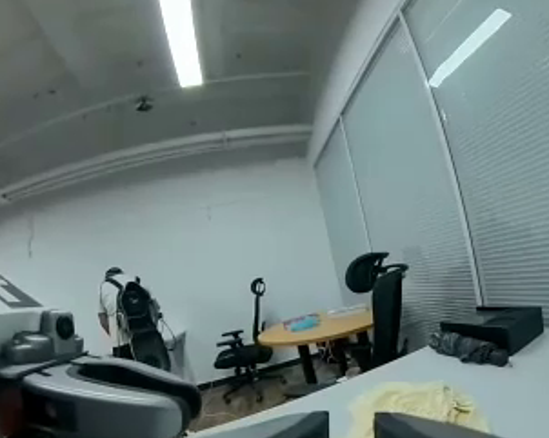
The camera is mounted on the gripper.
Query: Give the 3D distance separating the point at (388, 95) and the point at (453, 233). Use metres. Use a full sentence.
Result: The segment joining the point at (388, 95) and the point at (453, 233) has a length of 0.96 m.
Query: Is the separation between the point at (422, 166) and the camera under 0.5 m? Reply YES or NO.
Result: NO.
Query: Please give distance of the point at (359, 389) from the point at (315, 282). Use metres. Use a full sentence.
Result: The distance of the point at (359, 389) from the point at (315, 282) is about 2.59 m.
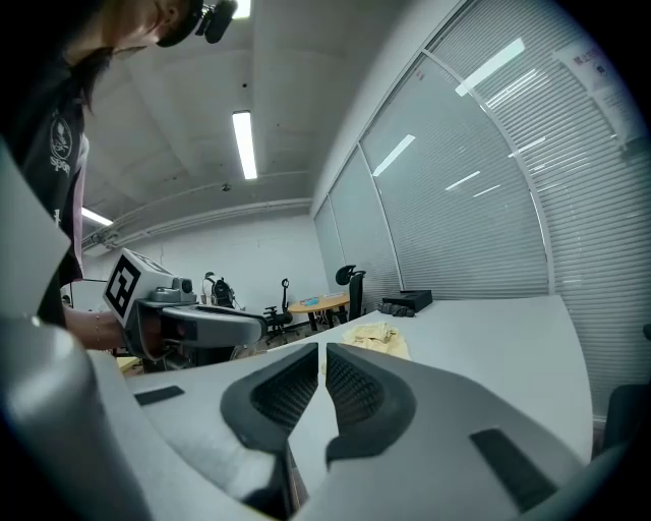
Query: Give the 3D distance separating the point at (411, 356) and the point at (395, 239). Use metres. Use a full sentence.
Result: The segment joining the point at (411, 356) and the point at (395, 239) has a length of 1.08 m.
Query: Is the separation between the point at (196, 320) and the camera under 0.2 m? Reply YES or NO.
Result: YES.
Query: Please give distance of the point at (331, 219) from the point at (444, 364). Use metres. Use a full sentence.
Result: The distance of the point at (331, 219) from the point at (444, 364) is about 2.45 m.
